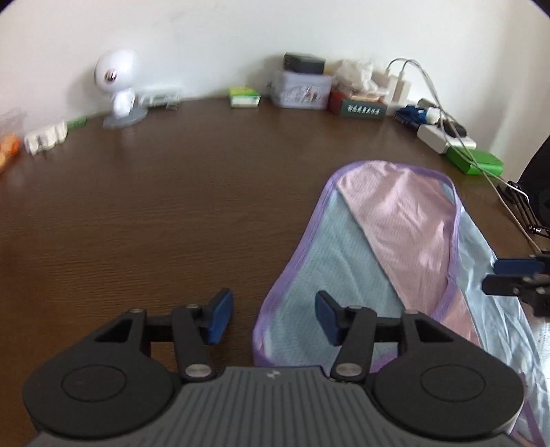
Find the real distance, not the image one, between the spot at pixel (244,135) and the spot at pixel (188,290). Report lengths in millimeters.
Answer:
A straight line from the spot at pixel (244,135) to the spot at pixel (188,290) would be 237 mm long.
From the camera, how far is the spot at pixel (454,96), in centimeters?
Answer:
The camera sees the spot at pixel (454,96) at a depth of 52 cm.
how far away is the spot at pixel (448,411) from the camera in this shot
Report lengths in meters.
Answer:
The spot at pixel (448,411) is at a depth of 0.04 m.
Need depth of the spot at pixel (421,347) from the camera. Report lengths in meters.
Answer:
The camera sees the spot at pixel (421,347) at a depth of 0.06 m.
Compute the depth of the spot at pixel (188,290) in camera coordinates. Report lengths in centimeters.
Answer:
In camera coordinates, the spot at pixel (188,290) has a depth of 17 cm.
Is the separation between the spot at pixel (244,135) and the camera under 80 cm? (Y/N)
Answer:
Y
